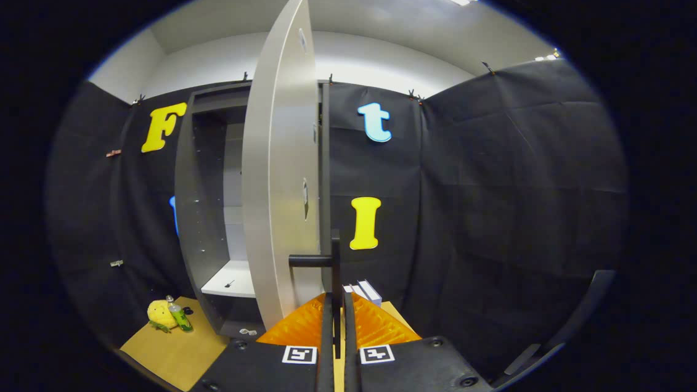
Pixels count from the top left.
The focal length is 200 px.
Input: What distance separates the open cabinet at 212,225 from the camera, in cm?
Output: Approximately 52.8 cm
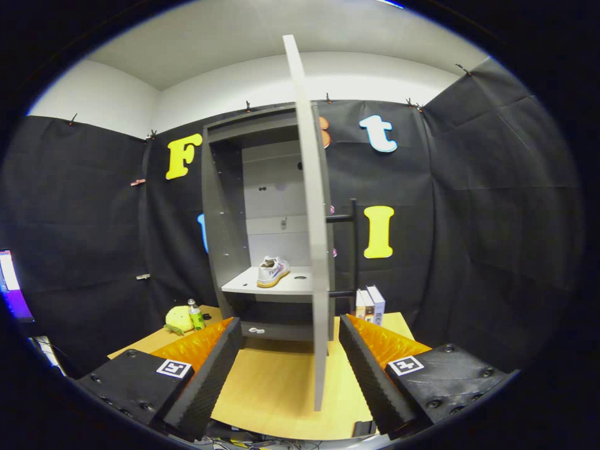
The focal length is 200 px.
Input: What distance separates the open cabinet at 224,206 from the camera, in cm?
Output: Approximately 68.8 cm
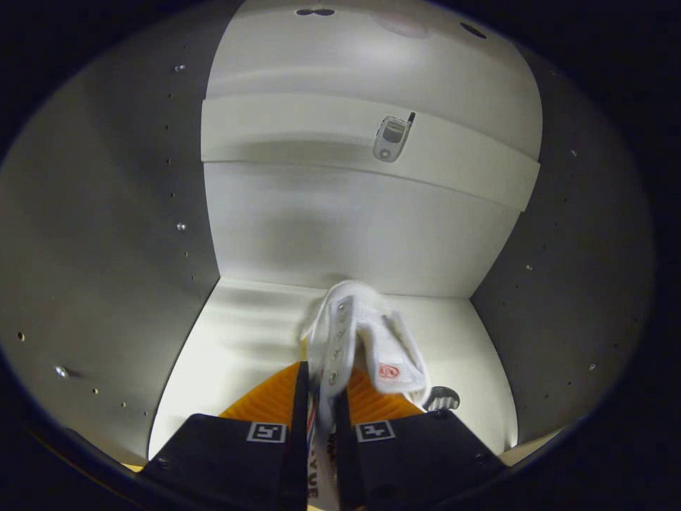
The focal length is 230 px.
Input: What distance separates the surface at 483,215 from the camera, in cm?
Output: Approximately 20.8 cm
